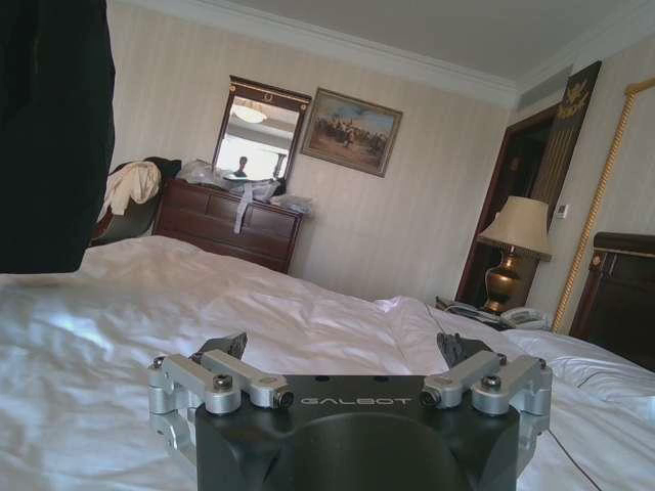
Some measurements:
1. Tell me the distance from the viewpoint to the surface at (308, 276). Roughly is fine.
Maybe 383 cm.
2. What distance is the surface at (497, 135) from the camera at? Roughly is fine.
Around 369 cm.
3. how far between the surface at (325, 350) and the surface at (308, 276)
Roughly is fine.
roughly 288 cm
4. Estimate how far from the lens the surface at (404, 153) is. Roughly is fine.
Its depth is about 372 cm.
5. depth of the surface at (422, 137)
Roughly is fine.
Looks like 371 cm.
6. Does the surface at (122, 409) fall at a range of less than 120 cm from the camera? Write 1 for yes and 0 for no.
1
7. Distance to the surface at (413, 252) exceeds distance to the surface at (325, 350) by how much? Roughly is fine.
The surface at (413, 252) sits 285 cm further back.
